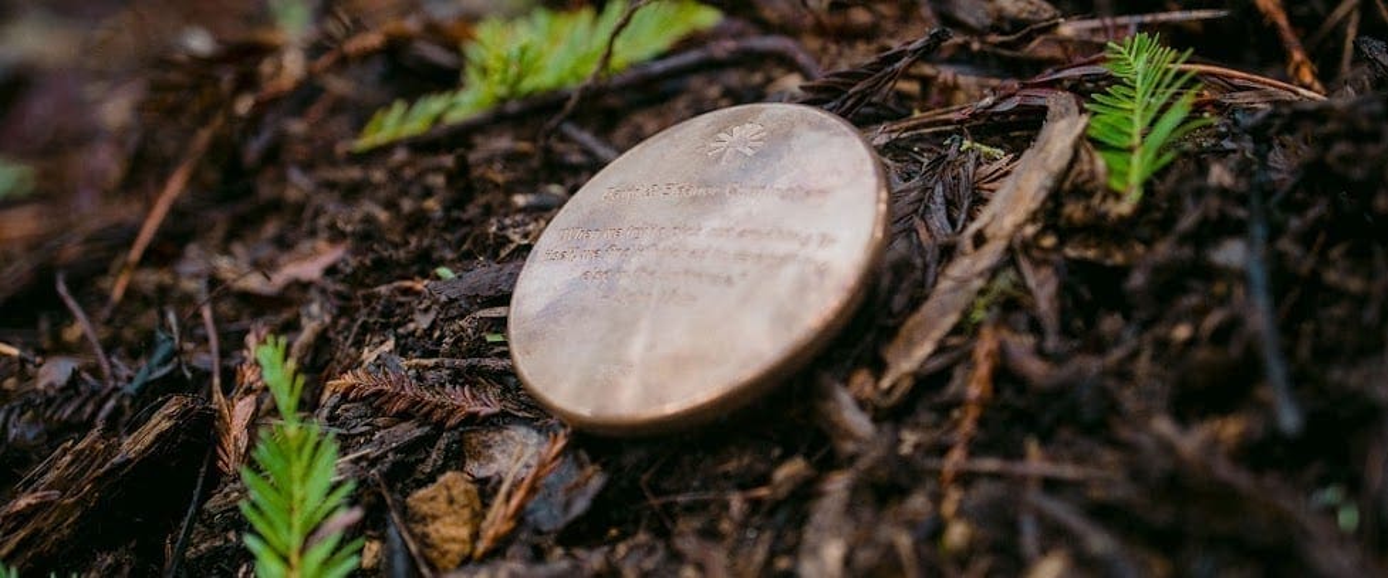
For my lab report, what is the width of the green needle leaf at <1141, 111>? Answer: ~0.022m
Longest side of the metal disc at <699, 269> — how long? Answer: ~0.074m
How much does the fallen twig at <992, 242> measure along its longest side? Answer: ~0.060m
For this image, determine the depth of the metal disc at <699, 269>. Answer: ~0.179m
Depth to the fallen twig at <992, 242>, please. Answer: ~0.174m
